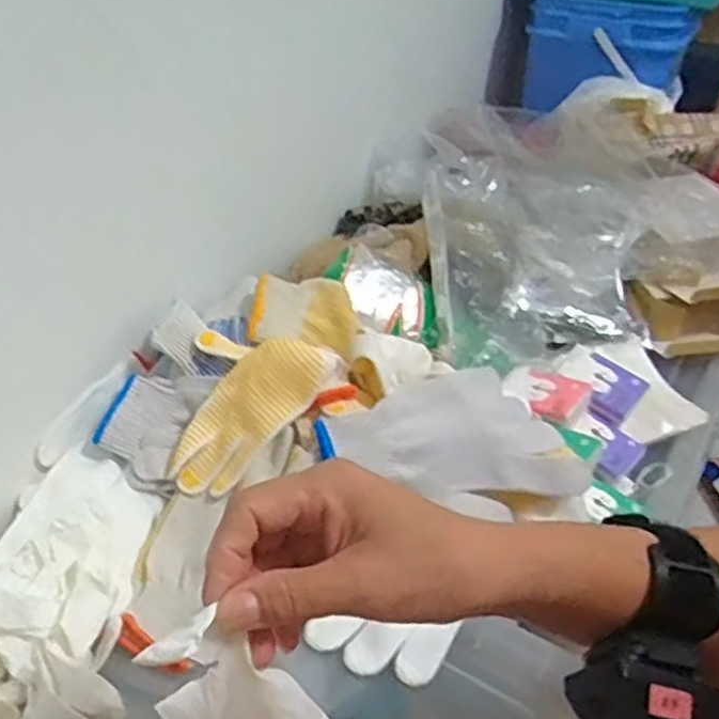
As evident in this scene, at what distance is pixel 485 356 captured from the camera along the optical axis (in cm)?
78.4

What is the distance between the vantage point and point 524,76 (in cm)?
136.7

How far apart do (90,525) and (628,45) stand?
110.1cm

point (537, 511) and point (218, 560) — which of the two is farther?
point (537, 511)

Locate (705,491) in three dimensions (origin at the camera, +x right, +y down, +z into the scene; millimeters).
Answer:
(523, 210, 1263)

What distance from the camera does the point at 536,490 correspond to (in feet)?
2.041

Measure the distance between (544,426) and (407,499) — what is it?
375 mm

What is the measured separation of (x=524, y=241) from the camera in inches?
34.54

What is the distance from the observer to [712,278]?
2.907 feet

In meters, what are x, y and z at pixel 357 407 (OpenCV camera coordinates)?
(-0.004, 0.041, 0.631)

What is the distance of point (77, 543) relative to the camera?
573 mm

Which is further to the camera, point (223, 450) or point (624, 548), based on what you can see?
point (223, 450)

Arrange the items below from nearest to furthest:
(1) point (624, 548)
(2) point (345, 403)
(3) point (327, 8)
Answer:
(1) point (624, 548) < (2) point (345, 403) < (3) point (327, 8)

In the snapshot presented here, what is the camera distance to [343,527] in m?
0.311

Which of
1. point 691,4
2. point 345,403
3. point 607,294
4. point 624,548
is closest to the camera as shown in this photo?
point 624,548

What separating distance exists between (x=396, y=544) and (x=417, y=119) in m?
1.208

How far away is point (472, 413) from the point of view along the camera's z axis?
633 millimetres

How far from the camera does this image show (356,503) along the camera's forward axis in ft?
1.027

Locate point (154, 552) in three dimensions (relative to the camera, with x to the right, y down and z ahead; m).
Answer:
(-0.167, 0.158, 0.602)

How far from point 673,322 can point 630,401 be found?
0.208 meters

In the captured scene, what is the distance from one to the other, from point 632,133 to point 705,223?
21.8 centimetres

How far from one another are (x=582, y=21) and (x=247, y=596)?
47.34 inches

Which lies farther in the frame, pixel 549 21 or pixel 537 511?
pixel 549 21
